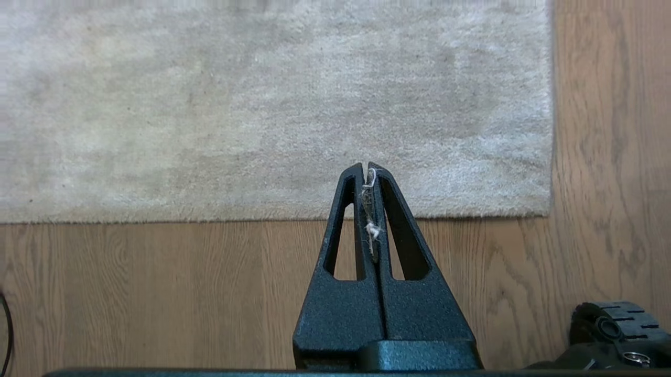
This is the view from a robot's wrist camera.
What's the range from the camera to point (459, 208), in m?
0.550 m.
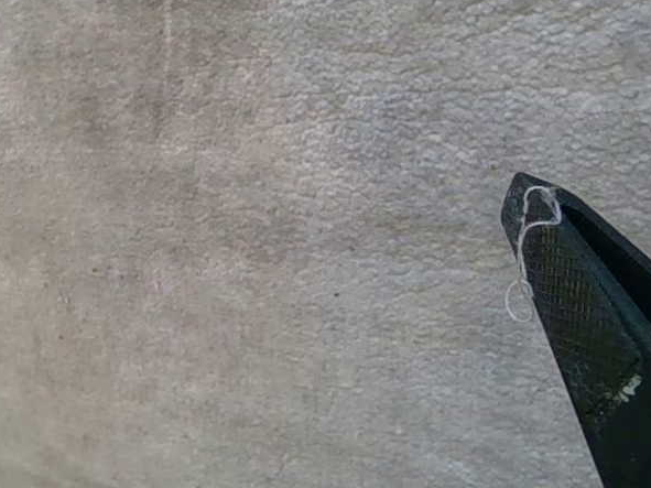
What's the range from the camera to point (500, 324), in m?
0.334 m.
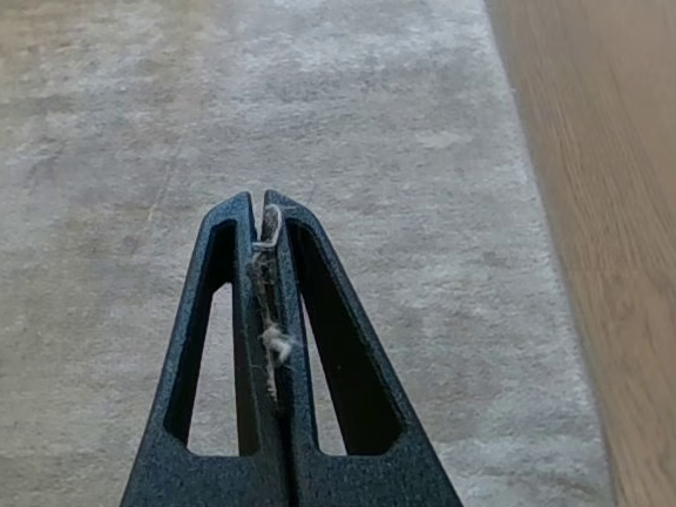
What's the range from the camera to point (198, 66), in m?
1.118 m.
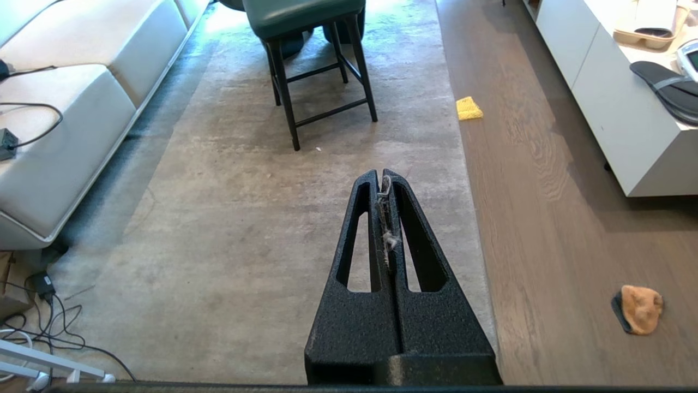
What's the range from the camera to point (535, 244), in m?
1.234 m.
